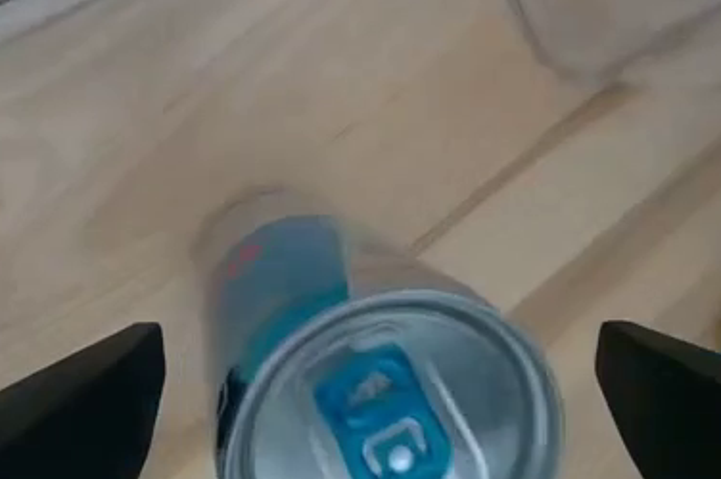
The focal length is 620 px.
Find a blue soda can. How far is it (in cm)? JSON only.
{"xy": [390, 426], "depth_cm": 9.0}
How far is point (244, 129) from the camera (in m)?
0.204
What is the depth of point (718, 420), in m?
0.079
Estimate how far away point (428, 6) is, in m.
0.208
